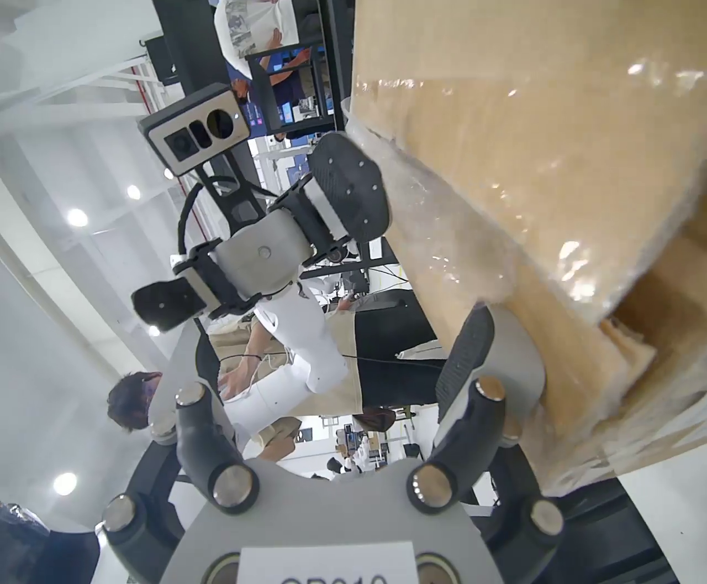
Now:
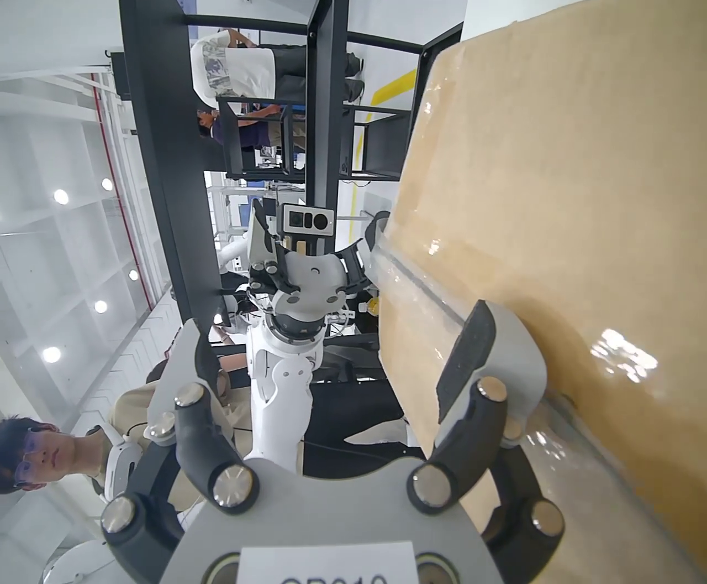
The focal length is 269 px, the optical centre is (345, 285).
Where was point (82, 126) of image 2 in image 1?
[136, 122]
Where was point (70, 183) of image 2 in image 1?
[138, 179]
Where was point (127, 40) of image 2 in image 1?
[162, 24]
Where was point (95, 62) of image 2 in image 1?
[133, 55]
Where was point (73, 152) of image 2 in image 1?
[134, 149]
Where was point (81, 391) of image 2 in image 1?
hidden
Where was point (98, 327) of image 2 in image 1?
hidden
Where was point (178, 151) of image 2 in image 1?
hidden
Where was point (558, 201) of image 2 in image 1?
[382, 32]
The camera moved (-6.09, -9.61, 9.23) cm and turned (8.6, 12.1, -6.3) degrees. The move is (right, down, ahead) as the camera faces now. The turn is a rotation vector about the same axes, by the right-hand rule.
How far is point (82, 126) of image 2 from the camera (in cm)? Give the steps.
Match in image 1: (136, 122)
Lens distortion: too large to triangulate
Estimated depth ≈ 373.2 cm
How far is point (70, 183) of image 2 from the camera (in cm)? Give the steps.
Match in image 1: (138, 179)
Lens distortion: too large to triangulate
Estimated depth ≈ 360.8 cm
